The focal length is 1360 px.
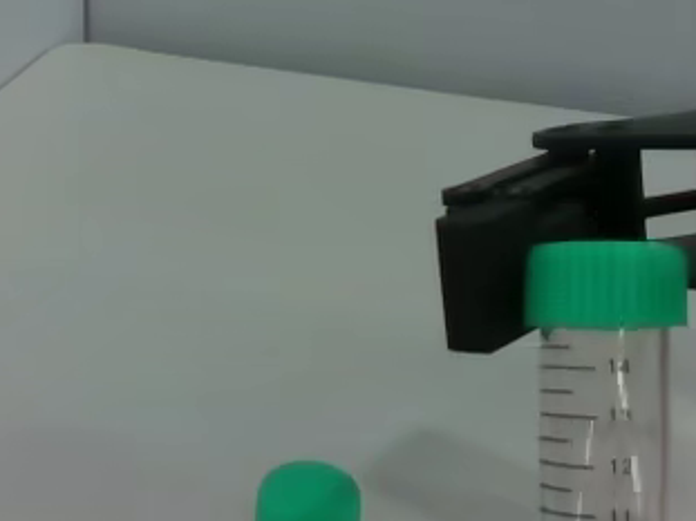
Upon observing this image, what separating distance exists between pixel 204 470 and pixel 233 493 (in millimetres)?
15

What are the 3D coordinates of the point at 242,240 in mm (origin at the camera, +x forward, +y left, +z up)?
(609, 47, 9)

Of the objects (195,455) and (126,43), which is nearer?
(195,455)

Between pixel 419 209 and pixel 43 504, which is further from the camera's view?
pixel 419 209

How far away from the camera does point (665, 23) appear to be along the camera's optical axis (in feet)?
2.488

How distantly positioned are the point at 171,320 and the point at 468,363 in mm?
119

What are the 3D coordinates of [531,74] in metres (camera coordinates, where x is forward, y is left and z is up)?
(0.786, -0.104, 0.106)

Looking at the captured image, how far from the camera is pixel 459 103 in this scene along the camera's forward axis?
0.779 meters

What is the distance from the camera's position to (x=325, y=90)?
0.782 metres

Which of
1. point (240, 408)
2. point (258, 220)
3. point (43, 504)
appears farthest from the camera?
point (258, 220)

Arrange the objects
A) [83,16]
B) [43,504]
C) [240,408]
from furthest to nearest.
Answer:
[83,16]
[240,408]
[43,504]

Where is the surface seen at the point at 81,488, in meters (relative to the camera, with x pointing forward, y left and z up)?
(0.446, 0.088, -0.075)

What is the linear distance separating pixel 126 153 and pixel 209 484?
267 millimetres

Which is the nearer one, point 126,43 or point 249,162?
point 249,162

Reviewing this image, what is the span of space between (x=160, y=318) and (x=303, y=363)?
0.063 m

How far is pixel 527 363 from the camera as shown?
0.542 meters

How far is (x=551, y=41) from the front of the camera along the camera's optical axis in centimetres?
77.6

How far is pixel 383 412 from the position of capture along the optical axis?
1.649 feet

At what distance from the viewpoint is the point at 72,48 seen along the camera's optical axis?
801 mm

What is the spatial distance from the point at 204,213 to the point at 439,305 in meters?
0.125

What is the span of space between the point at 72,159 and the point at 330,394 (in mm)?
228

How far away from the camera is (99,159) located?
0.670 metres

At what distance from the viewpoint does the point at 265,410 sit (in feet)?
1.628
